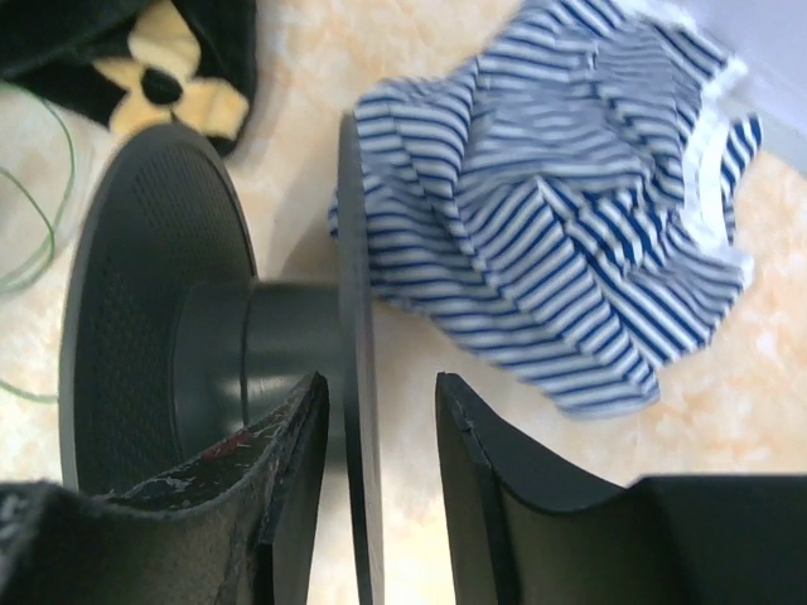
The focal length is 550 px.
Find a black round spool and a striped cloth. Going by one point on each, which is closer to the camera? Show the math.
Black round spool: pixel (192, 343), depth ≈ 20.0 cm
Striped cloth: pixel (556, 160), depth ≈ 29.0 cm
Compare the depths: 20.0 < 29.0
Closer to the camera: black round spool
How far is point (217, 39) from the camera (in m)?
0.312
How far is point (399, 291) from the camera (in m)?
0.298
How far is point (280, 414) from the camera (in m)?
0.109
